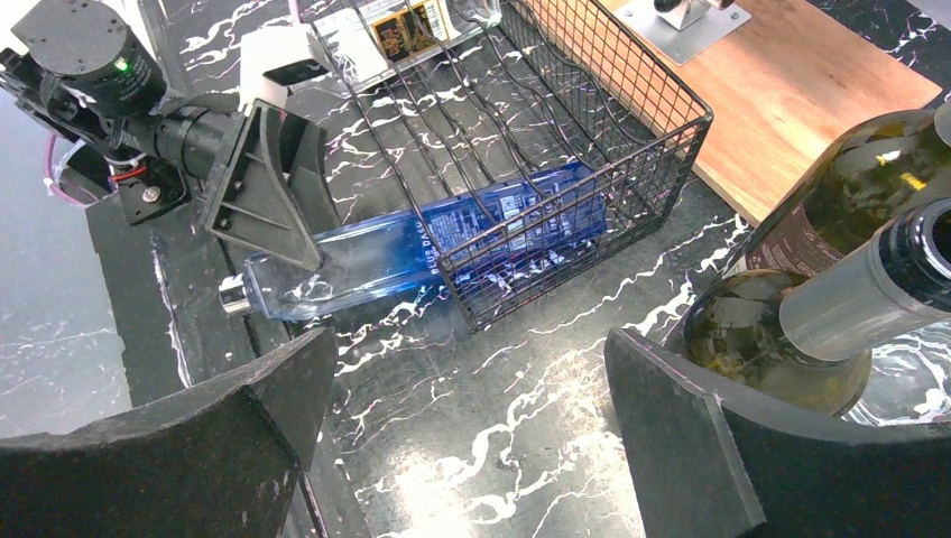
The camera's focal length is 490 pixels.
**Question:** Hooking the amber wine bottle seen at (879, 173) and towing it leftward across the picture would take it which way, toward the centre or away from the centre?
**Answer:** toward the centre

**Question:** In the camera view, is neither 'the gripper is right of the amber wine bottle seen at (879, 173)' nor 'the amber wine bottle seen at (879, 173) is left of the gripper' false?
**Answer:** no

